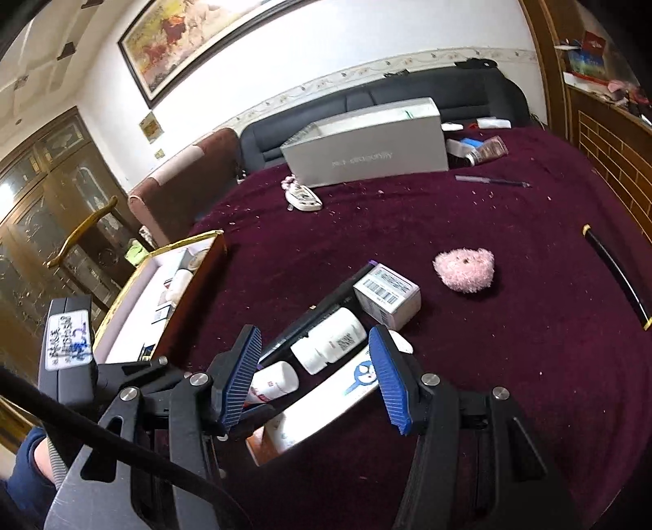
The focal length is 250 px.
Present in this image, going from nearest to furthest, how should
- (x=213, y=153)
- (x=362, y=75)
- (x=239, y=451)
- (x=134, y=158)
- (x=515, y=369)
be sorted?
(x=515, y=369), (x=239, y=451), (x=362, y=75), (x=213, y=153), (x=134, y=158)

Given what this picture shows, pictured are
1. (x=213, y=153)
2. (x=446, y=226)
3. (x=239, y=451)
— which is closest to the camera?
(x=239, y=451)

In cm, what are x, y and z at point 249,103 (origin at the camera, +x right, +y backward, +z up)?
(-45.2, -149.4, 117.8)

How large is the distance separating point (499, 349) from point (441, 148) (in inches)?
11.95

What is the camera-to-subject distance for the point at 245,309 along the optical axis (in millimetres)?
298

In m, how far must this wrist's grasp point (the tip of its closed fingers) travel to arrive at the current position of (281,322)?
0.137

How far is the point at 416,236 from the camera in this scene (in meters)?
0.273

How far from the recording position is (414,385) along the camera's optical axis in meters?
0.073

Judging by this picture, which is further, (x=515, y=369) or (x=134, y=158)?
(x=134, y=158)

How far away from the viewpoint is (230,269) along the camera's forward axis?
0.379 meters

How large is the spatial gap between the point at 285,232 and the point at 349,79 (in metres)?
1.394

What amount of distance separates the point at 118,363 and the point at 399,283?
240 mm

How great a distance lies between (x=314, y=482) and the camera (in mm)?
131

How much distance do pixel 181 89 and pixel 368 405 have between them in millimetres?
2312

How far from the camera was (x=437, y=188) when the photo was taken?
1.046 ft

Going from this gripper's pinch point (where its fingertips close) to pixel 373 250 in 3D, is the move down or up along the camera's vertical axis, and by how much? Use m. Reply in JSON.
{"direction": "up", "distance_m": 0.055}

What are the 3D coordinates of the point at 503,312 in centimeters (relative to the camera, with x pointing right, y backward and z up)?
(16.1, -16.4, -3.8)

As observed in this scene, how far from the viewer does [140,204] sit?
1099mm

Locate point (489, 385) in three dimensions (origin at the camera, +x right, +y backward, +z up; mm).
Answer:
(127, -132, -84)

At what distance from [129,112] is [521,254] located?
3.007m

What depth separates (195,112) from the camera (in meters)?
1.619

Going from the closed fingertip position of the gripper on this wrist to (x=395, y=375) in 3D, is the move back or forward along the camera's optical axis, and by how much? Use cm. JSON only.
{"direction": "back", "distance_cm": 5.0}

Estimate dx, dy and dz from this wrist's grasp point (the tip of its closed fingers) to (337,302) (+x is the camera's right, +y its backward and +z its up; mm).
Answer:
(21, -88, 6)

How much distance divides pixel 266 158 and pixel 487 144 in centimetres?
141.2

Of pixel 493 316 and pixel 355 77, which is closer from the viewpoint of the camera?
pixel 493 316

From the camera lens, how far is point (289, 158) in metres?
0.431
